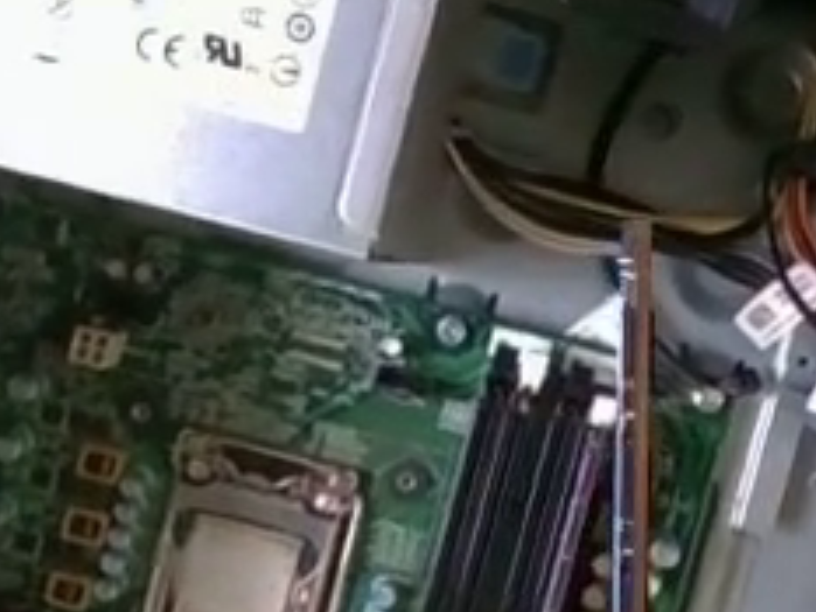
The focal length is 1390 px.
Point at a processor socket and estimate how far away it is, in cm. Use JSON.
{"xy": [260, 519], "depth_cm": 37.7}
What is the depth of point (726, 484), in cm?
39.1
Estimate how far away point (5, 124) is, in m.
0.232
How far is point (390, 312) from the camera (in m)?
0.378
